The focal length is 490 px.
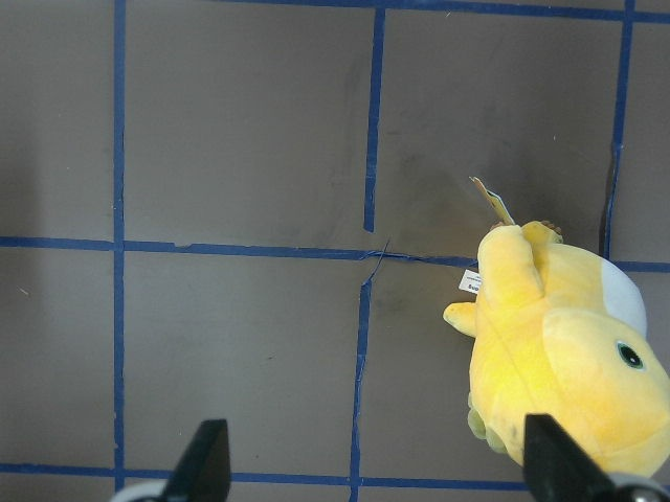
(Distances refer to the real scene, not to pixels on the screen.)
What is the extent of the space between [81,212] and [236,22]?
0.234 meters

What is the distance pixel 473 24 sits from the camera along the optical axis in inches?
17.84

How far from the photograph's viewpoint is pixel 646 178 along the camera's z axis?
0.469 m

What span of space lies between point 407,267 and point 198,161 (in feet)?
0.743

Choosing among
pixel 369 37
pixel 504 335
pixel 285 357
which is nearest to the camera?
pixel 504 335

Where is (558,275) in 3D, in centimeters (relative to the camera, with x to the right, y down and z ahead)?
(15.7, 1.6, 34.3)

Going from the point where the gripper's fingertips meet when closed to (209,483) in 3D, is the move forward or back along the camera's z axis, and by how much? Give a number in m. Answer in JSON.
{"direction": "back", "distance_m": 0.036}

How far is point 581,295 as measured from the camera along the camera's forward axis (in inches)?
13.02

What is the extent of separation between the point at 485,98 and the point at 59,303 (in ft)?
1.507

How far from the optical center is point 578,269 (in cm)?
34.7

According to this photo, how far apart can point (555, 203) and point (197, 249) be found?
35.0 cm

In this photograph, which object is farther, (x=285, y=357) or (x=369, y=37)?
(x=285, y=357)

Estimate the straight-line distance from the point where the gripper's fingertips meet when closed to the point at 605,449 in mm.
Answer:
186

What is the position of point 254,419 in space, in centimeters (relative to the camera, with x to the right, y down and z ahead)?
(-8.2, 16.9, 49.1)

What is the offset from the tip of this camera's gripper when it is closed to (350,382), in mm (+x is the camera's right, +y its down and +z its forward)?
(2, 72, 327)

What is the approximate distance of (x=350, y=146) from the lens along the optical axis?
0.464m

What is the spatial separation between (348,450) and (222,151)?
1.061 ft

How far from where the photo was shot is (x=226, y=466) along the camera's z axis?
0.143 metres

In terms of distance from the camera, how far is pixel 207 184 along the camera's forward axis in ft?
1.535

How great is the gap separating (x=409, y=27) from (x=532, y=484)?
419 mm

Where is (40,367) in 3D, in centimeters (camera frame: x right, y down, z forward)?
(-29.7, 11.5, 48.5)

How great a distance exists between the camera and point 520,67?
457mm

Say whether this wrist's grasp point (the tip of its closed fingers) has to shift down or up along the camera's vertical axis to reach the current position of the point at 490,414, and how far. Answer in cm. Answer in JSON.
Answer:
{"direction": "down", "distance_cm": 4.7}

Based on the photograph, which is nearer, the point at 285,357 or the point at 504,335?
the point at 504,335

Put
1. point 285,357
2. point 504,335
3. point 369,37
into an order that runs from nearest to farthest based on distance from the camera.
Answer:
1. point 504,335
2. point 369,37
3. point 285,357

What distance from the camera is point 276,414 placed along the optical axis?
0.491 meters
